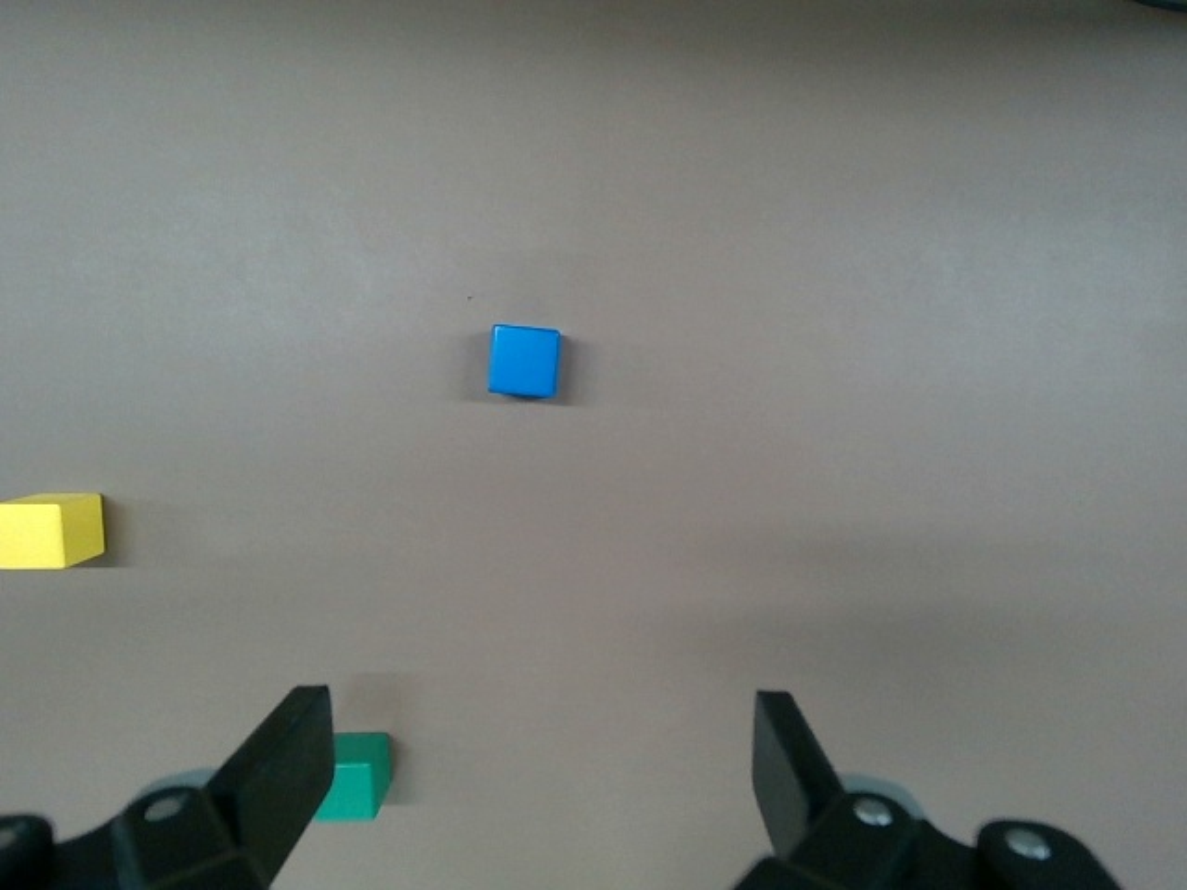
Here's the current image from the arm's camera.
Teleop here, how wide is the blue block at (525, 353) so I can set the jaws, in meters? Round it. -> 0.05 m
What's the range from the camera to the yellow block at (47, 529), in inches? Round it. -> 20 in
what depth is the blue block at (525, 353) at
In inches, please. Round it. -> 21 in
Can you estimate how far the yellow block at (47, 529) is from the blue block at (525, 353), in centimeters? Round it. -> 37 cm
